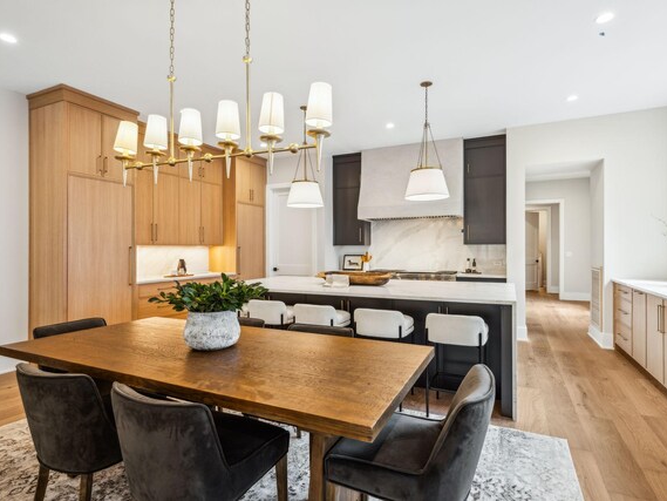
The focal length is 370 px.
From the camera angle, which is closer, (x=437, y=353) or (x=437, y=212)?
(x=437, y=353)

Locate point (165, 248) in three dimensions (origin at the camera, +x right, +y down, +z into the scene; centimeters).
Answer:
(-242, -4, 533)

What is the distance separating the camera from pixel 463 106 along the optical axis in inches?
160

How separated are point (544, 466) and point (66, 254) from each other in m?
4.25

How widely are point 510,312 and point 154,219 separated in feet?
14.0

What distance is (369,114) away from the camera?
171 inches

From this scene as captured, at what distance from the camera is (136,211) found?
4.50m

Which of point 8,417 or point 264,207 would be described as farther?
point 264,207

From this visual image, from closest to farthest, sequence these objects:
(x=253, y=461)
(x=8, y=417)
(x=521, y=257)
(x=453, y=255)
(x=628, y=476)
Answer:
(x=253, y=461) < (x=628, y=476) < (x=8, y=417) < (x=521, y=257) < (x=453, y=255)

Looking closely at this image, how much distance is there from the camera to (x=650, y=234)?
418 centimetres

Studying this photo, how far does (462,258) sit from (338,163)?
2.54 meters

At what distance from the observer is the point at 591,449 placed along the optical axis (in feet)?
7.34

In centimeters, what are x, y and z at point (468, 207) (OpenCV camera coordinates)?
(193, -62, 524)

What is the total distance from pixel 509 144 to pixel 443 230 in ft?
5.12

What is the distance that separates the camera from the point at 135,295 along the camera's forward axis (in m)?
4.30

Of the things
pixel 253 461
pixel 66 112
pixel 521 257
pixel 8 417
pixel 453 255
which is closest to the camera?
pixel 253 461

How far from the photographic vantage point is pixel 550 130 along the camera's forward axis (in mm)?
4606

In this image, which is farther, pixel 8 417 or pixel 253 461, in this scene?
pixel 8 417

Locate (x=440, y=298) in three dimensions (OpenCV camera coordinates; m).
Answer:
(0.78, 0.35, 2.68)

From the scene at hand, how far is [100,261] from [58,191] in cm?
78

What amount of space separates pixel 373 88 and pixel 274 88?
976 mm

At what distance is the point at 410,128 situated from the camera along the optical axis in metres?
4.83

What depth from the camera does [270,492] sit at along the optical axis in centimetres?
187
